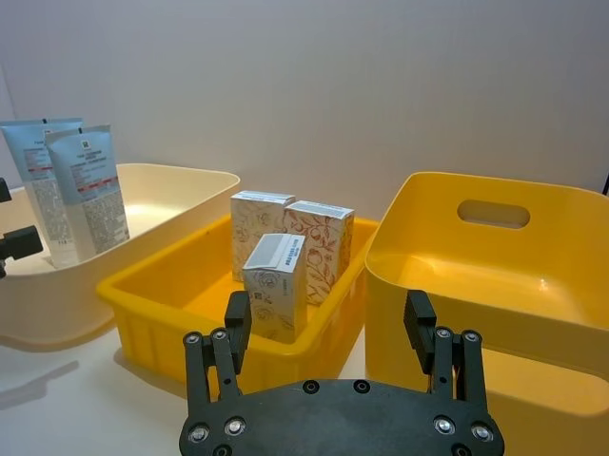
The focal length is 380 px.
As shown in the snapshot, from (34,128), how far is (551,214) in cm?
58.8

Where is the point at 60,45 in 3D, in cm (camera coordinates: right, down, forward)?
(-41.8, -31.2, 63.0)

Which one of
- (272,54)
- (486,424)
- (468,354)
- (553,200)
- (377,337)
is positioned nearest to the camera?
(486,424)

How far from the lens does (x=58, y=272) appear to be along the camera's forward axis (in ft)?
0.97

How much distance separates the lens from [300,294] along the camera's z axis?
27.8cm

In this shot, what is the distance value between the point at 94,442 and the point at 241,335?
17.6 centimetres

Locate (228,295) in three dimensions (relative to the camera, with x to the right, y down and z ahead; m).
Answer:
(-0.084, 0.074, 0.405)

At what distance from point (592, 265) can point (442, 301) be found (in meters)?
0.28

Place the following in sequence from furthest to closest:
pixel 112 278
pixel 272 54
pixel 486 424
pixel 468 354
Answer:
pixel 272 54
pixel 112 278
pixel 468 354
pixel 486 424

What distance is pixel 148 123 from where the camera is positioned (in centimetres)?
61.5

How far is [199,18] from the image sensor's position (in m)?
0.52

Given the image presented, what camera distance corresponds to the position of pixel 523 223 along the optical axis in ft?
1.48

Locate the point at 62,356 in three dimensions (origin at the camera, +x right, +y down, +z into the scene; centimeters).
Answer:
(-20.9, 11.1, 31.7)

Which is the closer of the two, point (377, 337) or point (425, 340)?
point (425, 340)

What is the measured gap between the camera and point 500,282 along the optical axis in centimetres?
45.3

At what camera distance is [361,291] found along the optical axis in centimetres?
35.6

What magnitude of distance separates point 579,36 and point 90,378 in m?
0.54

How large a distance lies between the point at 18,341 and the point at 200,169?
350 mm

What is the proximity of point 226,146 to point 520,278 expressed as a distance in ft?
1.45

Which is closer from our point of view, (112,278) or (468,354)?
(468,354)

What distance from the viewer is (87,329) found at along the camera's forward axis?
333 mm

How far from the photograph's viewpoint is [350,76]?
46.5cm
